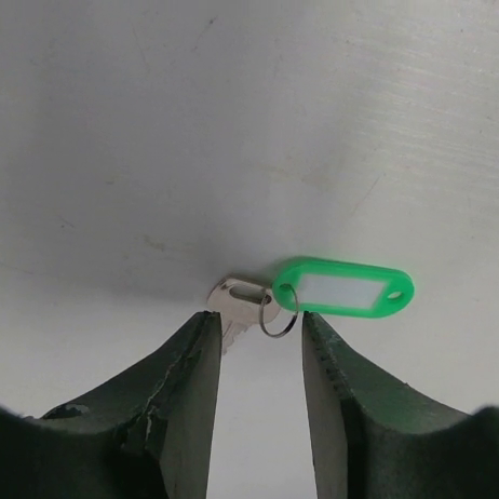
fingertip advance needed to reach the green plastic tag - 1.4 centimetres
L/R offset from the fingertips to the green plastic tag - right 2.8 centimetres
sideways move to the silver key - left 0.9 centimetres
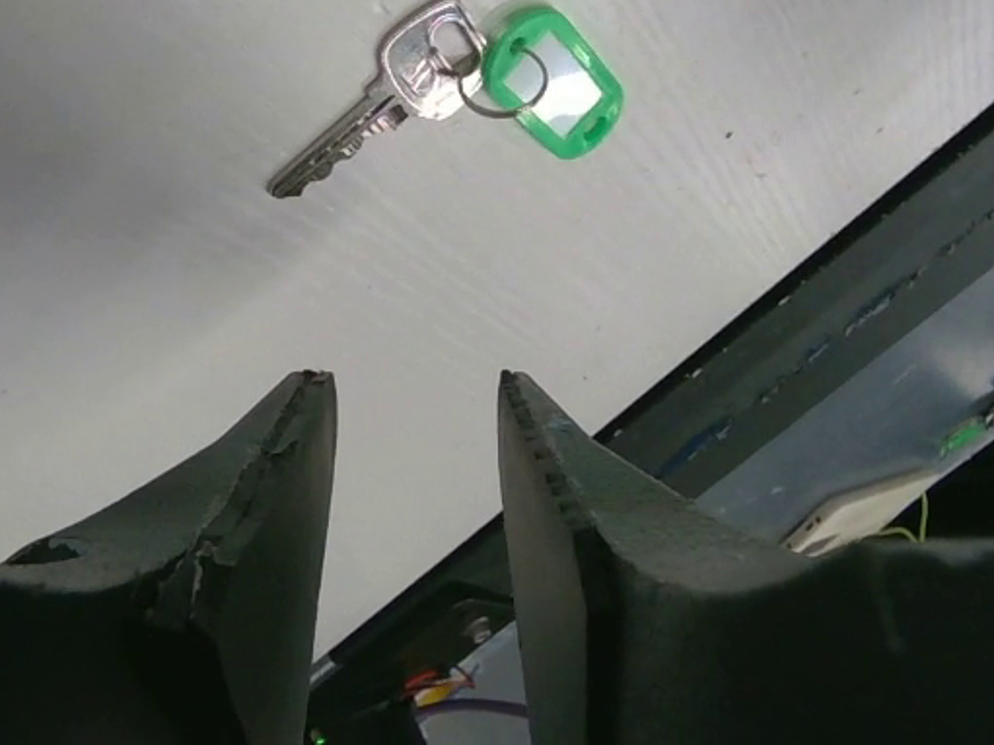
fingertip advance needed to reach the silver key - 6.1 centimetres
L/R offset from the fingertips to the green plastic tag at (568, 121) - right 3.5 centimetres
